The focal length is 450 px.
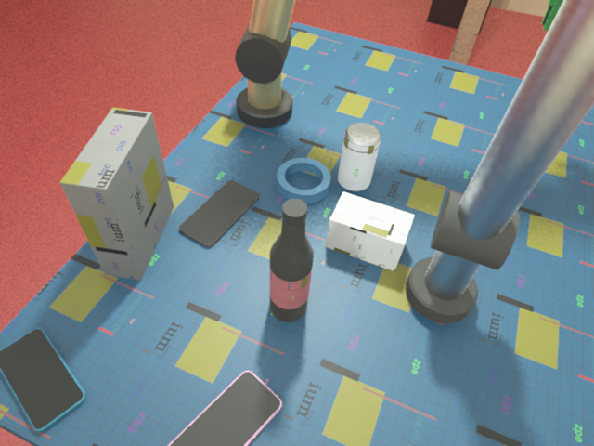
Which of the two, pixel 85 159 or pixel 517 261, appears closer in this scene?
pixel 85 159

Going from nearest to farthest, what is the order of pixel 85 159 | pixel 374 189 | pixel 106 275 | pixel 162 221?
pixel 85 159 < pixel 106 275 < pixel 162 221 < pixel 374 189

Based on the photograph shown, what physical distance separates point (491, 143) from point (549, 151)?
0.065 meters

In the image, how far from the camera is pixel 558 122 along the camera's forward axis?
40.4cm

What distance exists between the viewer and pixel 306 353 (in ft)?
2.193

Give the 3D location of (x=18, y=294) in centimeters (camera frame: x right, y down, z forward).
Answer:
(-95.6, 24.3, 154.8)

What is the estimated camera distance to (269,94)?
969 millimetres

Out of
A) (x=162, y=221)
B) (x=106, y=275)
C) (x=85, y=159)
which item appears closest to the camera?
(x=85, y=159)

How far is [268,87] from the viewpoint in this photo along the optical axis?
956 mm

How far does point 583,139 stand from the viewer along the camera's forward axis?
103.6 centimetres

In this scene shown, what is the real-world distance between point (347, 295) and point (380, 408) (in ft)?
0.599

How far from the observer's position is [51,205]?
1.812 metres

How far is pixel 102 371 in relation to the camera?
63.6cm

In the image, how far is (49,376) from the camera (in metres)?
0.620

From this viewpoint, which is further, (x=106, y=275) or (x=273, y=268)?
(x=106, y=275)

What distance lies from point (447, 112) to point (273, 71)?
1.462 ft

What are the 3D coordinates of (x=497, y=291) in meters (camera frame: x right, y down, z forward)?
(0.335, 0.114, 0.756)

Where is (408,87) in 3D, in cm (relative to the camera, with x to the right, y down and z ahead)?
(28.2, -34.1, 114.0)

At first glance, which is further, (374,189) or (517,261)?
(374,189)

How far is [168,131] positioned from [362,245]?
1636 mm

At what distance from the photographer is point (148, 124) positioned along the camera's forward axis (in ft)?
2.209

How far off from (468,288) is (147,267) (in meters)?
0.523

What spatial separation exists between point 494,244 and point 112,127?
54.9 cm
